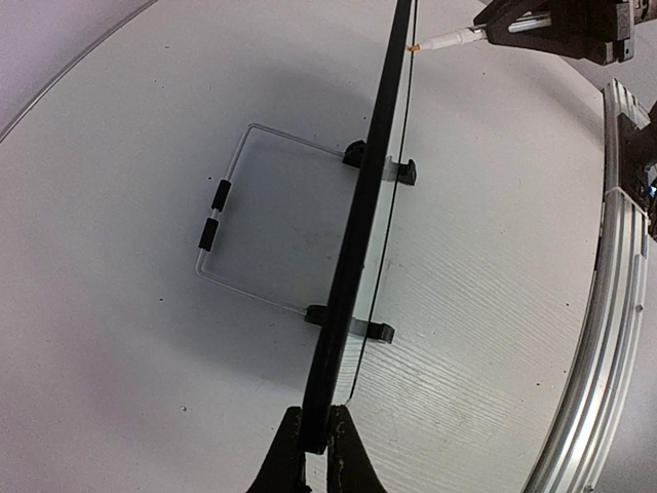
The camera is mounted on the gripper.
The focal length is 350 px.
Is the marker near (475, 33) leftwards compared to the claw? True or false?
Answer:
False.
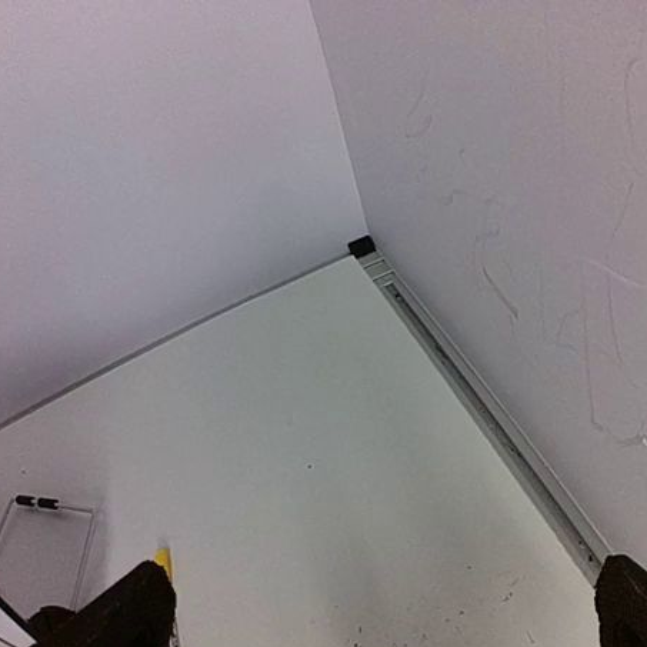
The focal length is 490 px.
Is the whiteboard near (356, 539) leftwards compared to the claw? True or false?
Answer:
True.
